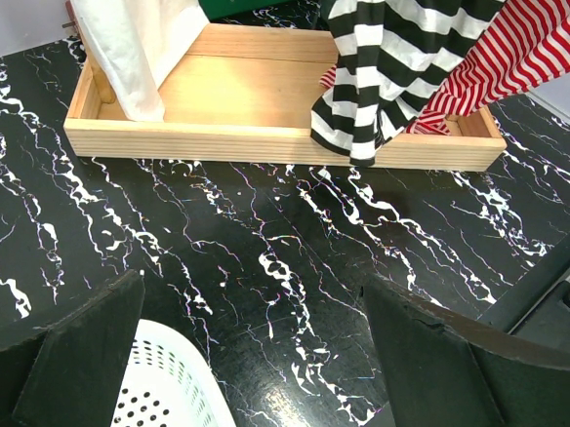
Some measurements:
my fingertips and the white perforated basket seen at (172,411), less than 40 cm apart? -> Yep.
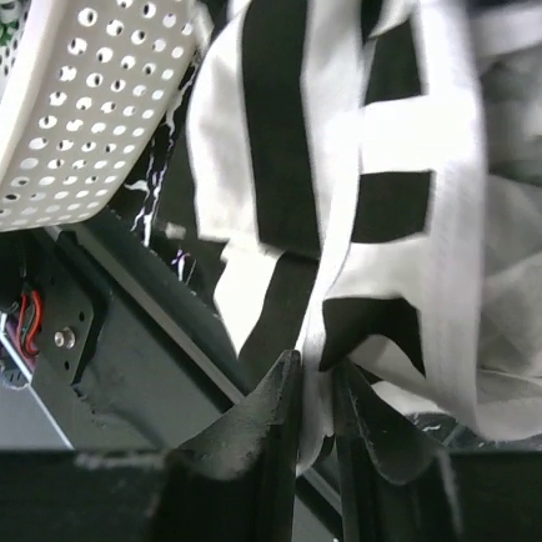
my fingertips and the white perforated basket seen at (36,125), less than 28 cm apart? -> Yep.
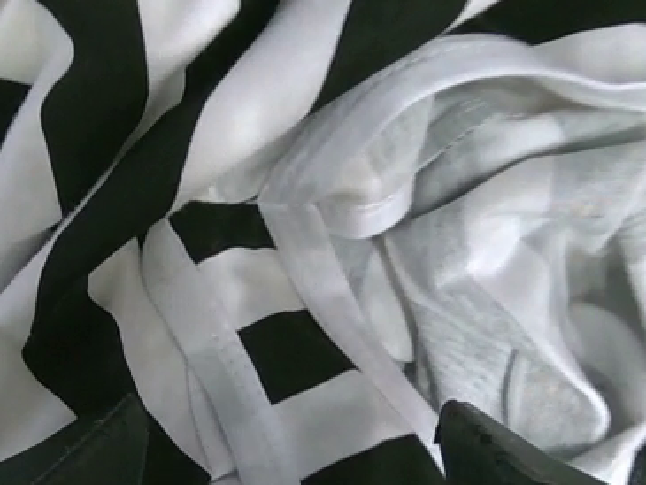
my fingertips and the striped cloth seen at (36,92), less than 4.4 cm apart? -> Nope.
